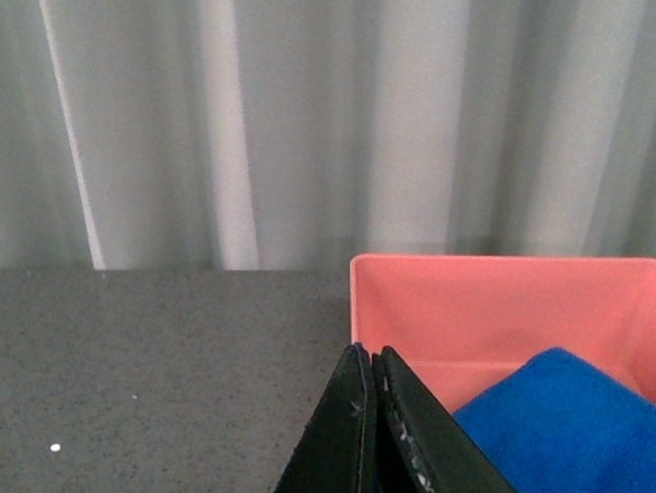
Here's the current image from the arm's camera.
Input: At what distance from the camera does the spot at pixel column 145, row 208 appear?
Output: 64.1 cm.
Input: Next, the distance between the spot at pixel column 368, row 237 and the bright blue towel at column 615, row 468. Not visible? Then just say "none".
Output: 34.5 cm.
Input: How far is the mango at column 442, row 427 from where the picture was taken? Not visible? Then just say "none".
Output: none
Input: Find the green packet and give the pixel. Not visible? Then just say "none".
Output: none
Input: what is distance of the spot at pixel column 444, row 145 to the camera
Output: 58.2 cm.
